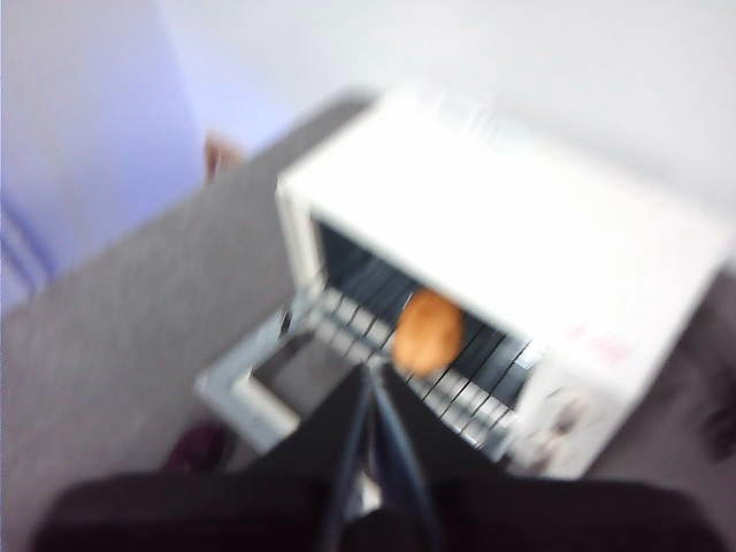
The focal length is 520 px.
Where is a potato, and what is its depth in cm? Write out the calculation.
Position in the image: (428, 330)
Opposite edges: (397, 324), (461, 345)
Span in pixels = sqrt((461 - 397)^2 + (345 - 324)^2) = 67 px
Physical span ≈ 6.3 cm
Distance = focal length * physical span / span in pixels = 520 * 6.3 / 67 = 48.9 cm
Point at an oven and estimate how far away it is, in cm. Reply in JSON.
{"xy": [518, 253], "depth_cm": 43.8}
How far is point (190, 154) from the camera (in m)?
1.554
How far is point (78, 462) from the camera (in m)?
0.537
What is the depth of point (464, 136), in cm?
54.5
